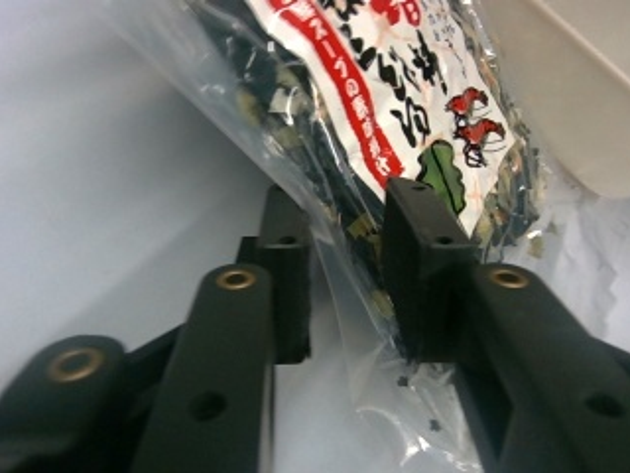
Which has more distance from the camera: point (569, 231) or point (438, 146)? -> Looks like point (569, 231).
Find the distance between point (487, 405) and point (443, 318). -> Roughly 18 millimeters in a straight line.
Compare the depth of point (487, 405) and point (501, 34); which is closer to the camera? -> Point (487, 405), it seems.
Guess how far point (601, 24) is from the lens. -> 274 millimeters, roughly.
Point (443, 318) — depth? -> Close to 82 millimeters.
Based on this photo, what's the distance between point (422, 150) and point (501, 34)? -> Around 115 millimeters.
